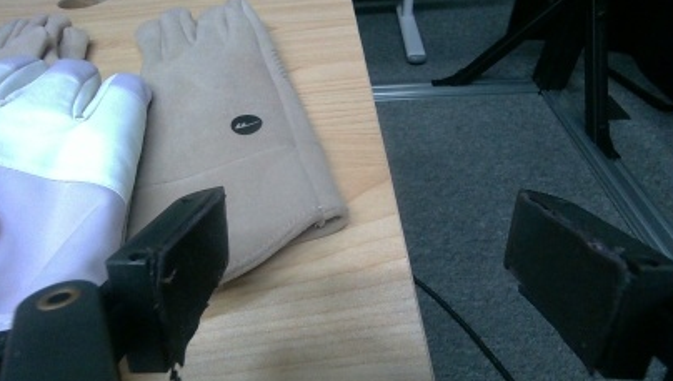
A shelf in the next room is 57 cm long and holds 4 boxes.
**how far apart the beige glove at [229, 135] and the floor at [512, 160]**
about 101.3 centimetres

**Where along the depth axis is the floor at [512, 160], counting from the camera?**
about 102.3 centimetres

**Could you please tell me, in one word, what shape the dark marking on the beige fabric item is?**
Oval

**Give the depth of the spot at [360, 325] relative to the camera.**
about 11.8 centimetres

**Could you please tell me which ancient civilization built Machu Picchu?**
Machu Picchu was built by the Inca.

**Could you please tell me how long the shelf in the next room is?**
57 cm

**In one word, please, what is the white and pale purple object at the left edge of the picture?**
Glove

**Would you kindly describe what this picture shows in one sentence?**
Beige gloves and a white and pale purple glove lie on a light wooden table, with black gripper fingers in the foreground and a grey floor to the right.

**The spot at [502, 72] and the beige glove at [229, 135]: which is further from the camera?**
the spot at [502, 72]

